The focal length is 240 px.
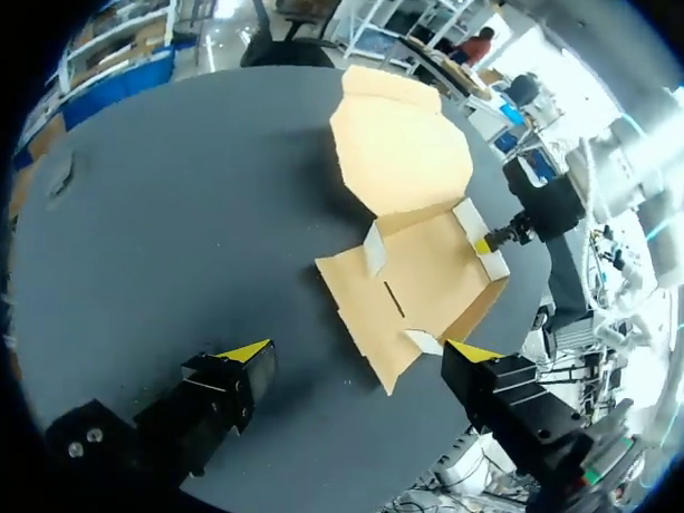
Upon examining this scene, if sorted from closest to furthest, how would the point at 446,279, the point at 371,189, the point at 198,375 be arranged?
1. the point at 198,375
2. the point at 371,189
3. the point at 446,279

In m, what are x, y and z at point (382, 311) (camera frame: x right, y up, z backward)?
(0.042, -0.058, -0.239)

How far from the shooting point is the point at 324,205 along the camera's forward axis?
10.24 inches

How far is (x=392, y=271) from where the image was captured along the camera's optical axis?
263 millimetres

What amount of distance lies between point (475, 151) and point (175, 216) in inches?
26.64

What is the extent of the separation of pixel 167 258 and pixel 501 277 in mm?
438

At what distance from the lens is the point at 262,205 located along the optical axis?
23.2 centimetres

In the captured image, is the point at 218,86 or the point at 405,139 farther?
the point at 218,86

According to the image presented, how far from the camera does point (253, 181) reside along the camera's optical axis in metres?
0.238

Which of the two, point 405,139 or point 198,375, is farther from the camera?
point 405,139

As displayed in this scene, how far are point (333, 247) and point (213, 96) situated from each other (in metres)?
0.314

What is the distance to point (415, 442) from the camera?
0.637 ft

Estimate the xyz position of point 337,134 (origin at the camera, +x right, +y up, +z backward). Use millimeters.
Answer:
(-5, 107, -185)

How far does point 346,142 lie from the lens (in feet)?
0.628

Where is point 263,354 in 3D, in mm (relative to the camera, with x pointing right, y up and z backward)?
(-38, -46, -101)

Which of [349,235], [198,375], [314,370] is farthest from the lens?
[349,235]

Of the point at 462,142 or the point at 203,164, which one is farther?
the point at 462,142

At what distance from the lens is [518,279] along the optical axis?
1.253 feet

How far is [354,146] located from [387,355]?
20.6 cm

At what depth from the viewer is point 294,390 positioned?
17.8 cm

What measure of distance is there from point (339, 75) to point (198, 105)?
1.066 ft

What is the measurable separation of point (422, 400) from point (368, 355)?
9.8cm

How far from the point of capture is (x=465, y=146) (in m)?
0.302
